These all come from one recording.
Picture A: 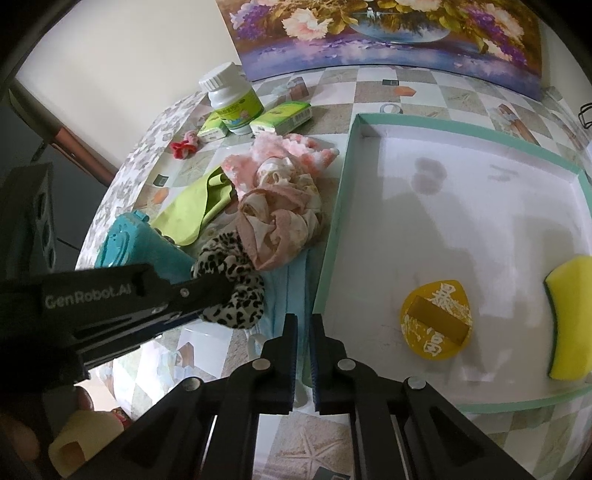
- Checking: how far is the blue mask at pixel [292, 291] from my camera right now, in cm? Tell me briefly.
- About 15.0 cm.
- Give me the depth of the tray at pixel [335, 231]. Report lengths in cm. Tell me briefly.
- Roughly 15.8 cm from the viewpoint.
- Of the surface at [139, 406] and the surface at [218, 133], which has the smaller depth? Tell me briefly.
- The surface at [139, 406], it seems.
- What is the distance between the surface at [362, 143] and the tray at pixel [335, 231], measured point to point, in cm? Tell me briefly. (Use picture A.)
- Just about 11.1 cm.
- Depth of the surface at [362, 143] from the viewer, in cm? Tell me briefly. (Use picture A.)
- That's 19.9 cm.
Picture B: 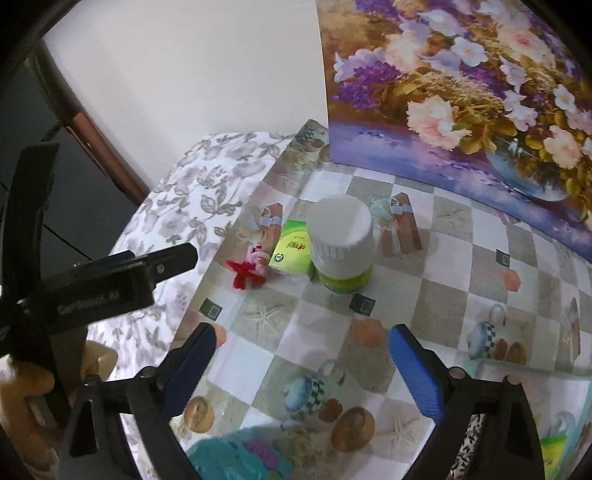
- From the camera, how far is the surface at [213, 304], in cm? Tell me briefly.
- I'd estimate 25.9 cm.
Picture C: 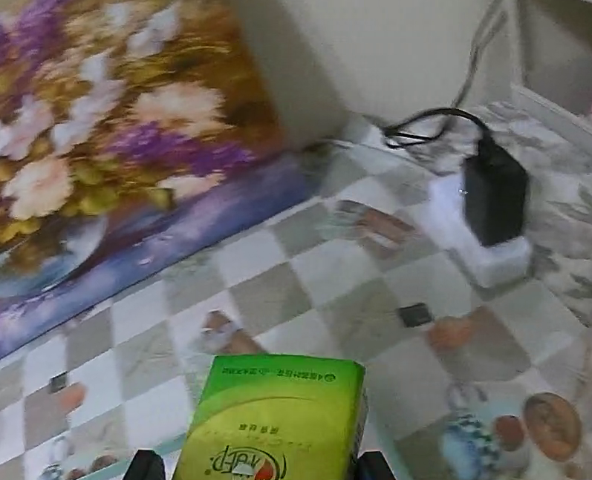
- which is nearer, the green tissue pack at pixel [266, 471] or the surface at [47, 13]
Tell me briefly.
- The green tissue pack at pixel [266, 471] is in front.
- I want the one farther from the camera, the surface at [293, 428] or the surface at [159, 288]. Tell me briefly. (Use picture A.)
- That would be the surface at [293, 428].
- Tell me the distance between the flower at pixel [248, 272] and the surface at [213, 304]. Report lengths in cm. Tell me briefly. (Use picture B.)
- About 6.2 cm apart.
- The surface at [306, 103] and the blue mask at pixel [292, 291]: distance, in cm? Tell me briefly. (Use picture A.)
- roughly 22.6 cm
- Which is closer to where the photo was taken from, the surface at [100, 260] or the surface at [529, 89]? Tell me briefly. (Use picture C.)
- The surface at [100, 260] is closer.
